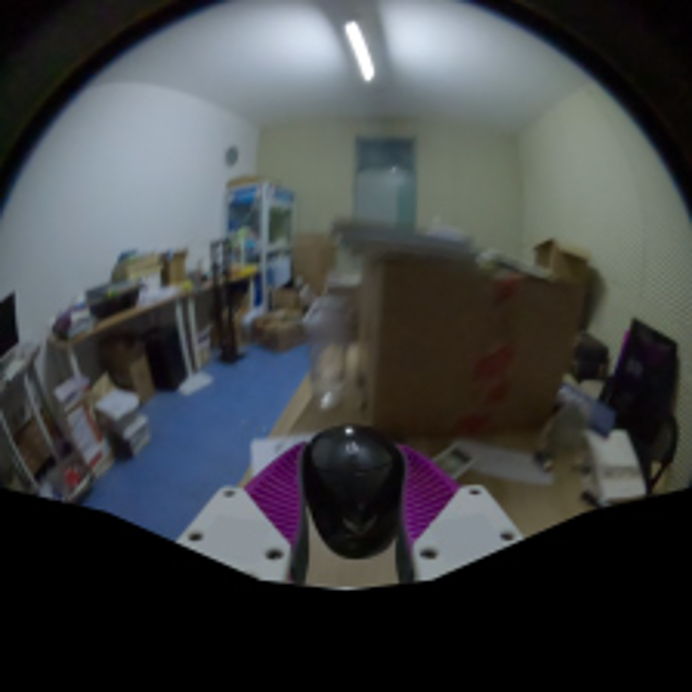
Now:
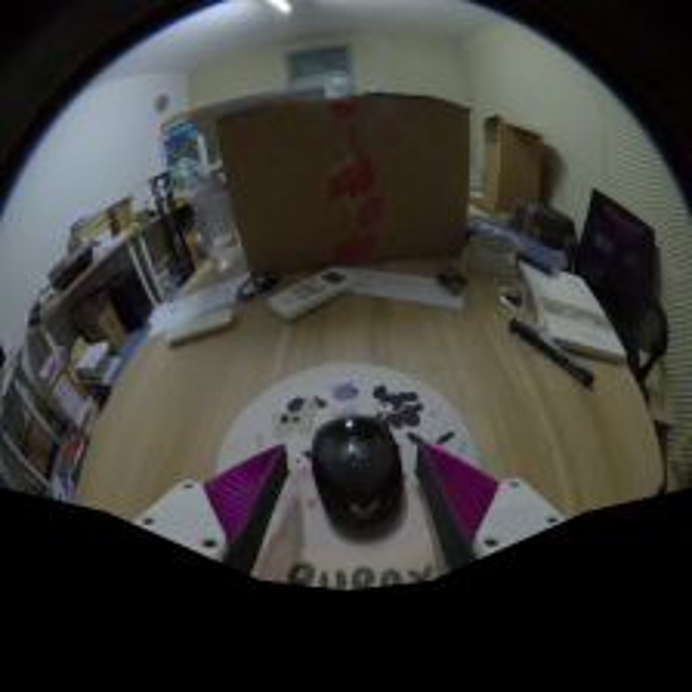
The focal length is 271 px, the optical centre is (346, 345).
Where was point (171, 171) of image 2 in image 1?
[231, 238]
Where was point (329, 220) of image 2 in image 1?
[462, 397]
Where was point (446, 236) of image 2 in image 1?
[541, 411]
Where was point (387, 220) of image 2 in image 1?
[506, 401]
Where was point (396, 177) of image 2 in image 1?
[525, 364]
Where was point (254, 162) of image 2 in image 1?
[414, 326]
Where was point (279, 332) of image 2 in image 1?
hidden
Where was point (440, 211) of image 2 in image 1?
[544, 392]
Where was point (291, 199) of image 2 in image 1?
[437, 373]
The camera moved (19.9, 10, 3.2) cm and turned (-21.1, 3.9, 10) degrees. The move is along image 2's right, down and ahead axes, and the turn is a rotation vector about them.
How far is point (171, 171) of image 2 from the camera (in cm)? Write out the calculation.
In image 1: (231, 238)
Lens distortion: too large to triangulate
Depth ≈ 224.7 cm
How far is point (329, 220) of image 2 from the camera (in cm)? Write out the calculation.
In image 1: (462, 397)
Lens distortion: too large to triangulate
Depth ≈ 41.6 cm
